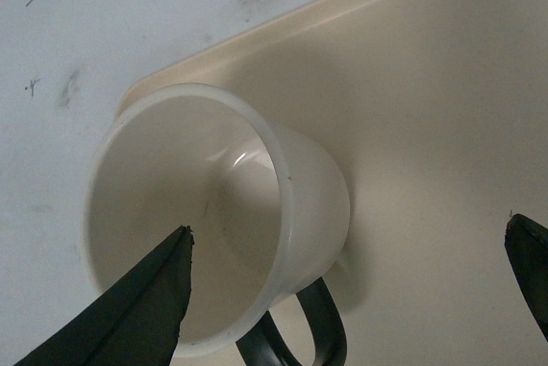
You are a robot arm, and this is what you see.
### If the gripper moved sideways into the mug near (190, 157), which side of the gripper, right or left, would trail behind the contact, as the camera sees it?
Right

### If a function returns true when its first argument is farther from the camera, does `check(the mug near (190, 157), the handle near (263, 350))` return true?
Yes

### To get the mug near (190, 157) out of the picture by the shortest sideways route, do I slide it left or right?
Left

